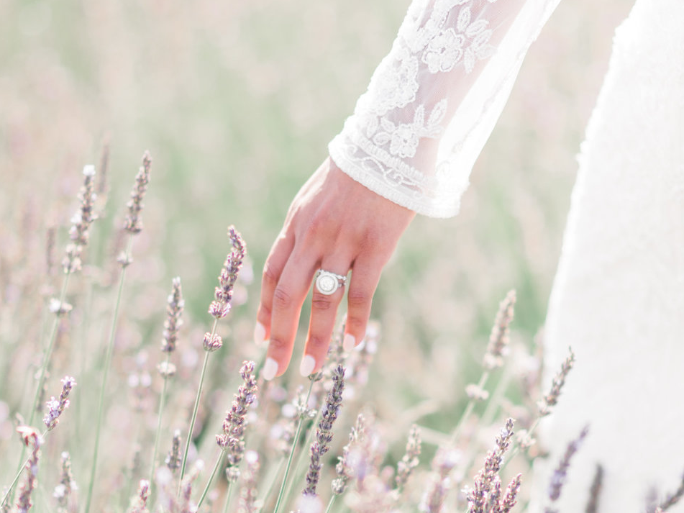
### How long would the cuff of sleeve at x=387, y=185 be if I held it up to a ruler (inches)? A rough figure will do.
4

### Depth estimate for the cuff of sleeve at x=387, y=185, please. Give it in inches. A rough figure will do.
36

